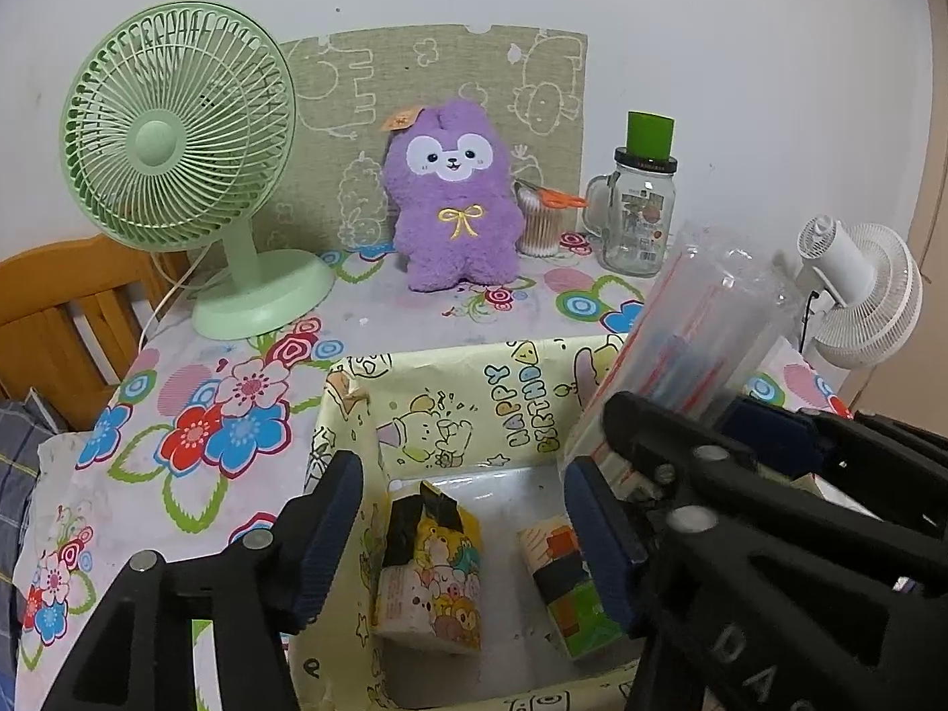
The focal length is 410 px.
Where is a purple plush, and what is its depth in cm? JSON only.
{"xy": [447, 179], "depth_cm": 38.7}
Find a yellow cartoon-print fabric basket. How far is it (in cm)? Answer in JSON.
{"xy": [431, 412], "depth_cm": 20.0}
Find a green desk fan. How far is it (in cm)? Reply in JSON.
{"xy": [178, 121], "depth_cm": 20.8}
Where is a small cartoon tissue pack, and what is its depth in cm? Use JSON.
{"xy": [428, 588], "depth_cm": 14.2}
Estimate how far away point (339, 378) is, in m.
0.175
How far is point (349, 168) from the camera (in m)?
0.464
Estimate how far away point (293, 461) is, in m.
0.256
